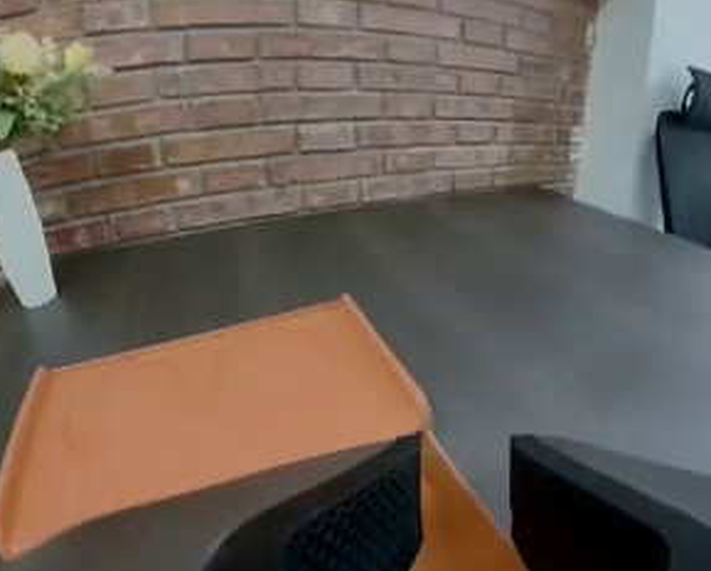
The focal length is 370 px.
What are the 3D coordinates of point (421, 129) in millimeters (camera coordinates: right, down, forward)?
(133, -340, 759)

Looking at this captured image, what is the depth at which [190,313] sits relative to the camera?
450 millimetres

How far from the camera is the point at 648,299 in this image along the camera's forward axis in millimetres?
387

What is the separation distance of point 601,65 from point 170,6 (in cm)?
104.3

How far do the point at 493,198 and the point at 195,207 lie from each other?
62.1 centimetres

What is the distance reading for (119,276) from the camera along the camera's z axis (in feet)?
1.79

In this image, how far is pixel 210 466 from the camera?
0.616 feet

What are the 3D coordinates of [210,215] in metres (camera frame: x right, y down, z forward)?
(-0.272, -0.126, 0.696)

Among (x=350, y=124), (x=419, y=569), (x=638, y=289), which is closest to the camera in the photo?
(x=419, y=569)

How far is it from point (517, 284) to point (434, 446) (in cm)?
32.8

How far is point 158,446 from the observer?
20.0cm

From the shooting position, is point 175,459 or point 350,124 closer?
point 175,459

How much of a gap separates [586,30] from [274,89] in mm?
861

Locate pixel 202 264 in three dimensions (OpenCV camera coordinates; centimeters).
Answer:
(-23.0, -3.0, 56.8)

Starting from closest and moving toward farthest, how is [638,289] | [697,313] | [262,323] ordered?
1. [262,323]
2. [697,313]
3. [638,289]

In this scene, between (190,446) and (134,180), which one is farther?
(134,180)

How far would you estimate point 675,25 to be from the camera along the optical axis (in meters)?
0.62

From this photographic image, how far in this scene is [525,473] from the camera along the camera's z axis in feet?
0.26

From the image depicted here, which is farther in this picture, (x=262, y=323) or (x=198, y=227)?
(x=198, y=227)

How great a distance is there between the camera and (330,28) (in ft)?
2.01

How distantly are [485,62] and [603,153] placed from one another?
1.528ft

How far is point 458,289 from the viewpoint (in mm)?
457

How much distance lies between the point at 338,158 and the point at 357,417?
0.61m
